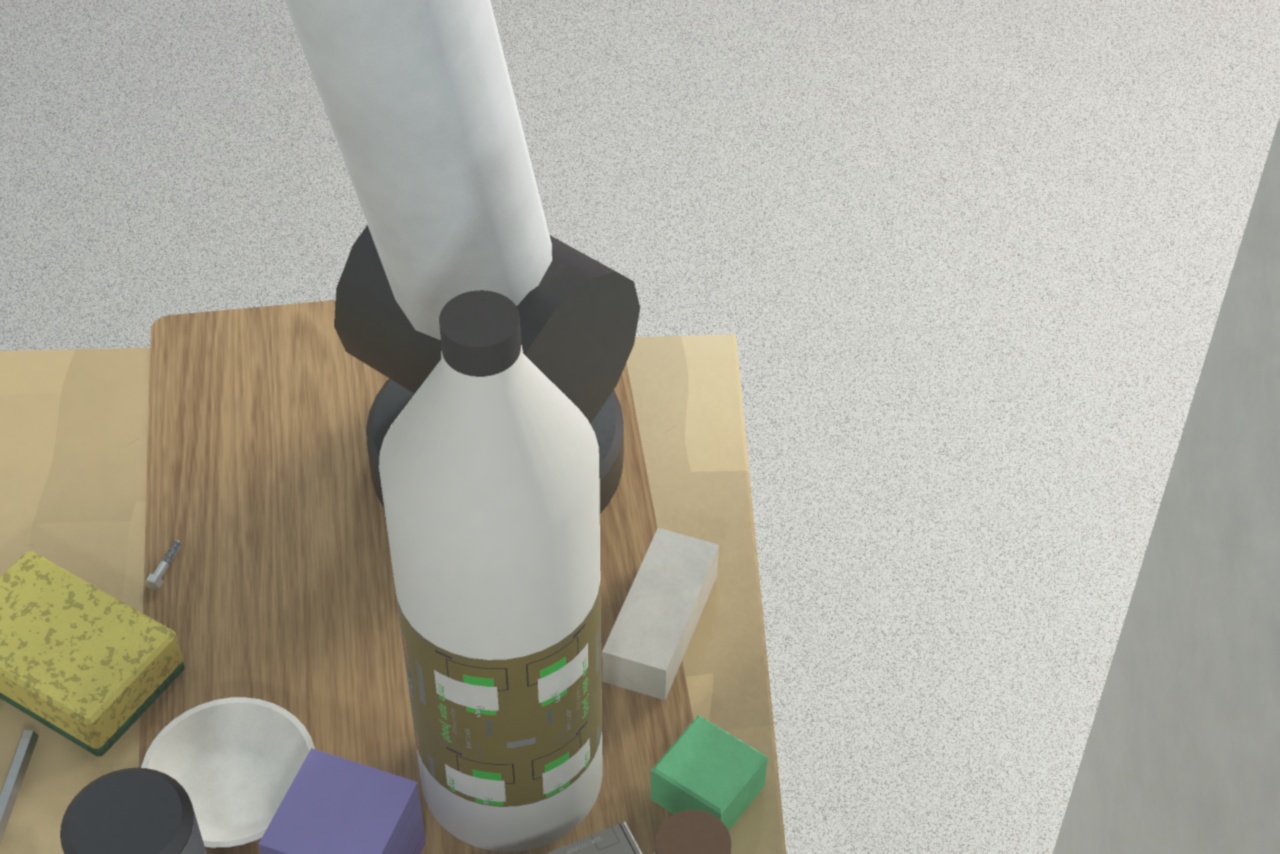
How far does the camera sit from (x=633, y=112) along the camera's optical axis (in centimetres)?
243.9

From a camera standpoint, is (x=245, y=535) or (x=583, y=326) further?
(x=245, y=535)

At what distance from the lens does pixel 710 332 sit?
86.40 inches

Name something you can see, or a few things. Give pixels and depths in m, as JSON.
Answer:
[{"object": "bottle", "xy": [498, 585], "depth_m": 0.810}, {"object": "bolt", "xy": [163, 566], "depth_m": 1.066}]

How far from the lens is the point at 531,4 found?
8.463 ft

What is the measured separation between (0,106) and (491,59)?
5.701 ft

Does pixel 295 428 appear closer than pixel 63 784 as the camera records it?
No

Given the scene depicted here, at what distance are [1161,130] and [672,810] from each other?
1660mm

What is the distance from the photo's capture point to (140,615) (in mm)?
1014

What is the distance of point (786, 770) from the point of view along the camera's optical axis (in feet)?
5.999

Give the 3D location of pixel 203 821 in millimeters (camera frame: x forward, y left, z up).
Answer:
(967, 207, -187)

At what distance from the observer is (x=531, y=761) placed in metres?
0.908

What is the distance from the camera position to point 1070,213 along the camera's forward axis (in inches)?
91.57

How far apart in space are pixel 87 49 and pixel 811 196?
914mm

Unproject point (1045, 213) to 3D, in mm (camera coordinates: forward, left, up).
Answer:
(2325, -461, 243)

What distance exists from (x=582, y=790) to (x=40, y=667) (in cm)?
27.2

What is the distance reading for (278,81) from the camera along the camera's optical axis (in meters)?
2.473

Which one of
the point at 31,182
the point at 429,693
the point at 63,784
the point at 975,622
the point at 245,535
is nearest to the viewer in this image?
the point at 429,693
